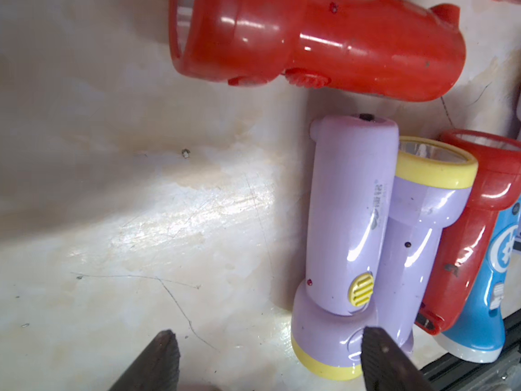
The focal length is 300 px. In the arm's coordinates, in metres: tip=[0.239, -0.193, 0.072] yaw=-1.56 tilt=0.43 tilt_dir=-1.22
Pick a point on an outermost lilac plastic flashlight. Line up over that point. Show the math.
Outermost lilac plastic flashlight: pixel (346, 224)
Going straight down, the gripper lands at: (217, 247)
Gap right in the picture ≈ 0.050 m
Gap up in the picture ≈ 0.017 m
Picture right, in the arm's axes = (cos(yaw), sin(yaw)) = (cos(-1.56), sin(-1.56)) = (0.011, -1.000)
Picture up, in the arm's axes = (-sin(yaw), cos(yaw)) = (1.000, 0.011)
Move = gap right × picture right + gap up × picture up = 0.050 × (0.011, -1.000) + 0.017 × (1.000, 0.011) = (0.018, -0.050) m
Target = tip + move = (0.239, -0.193) + (0.018, -0.050) = (0.257, -0.243) m
Length of the move = √(0.018² + (-0.050)²) = 0.053 m
Lined up already (within 0.02 m)? 0.053 ≥ 0.02, so no
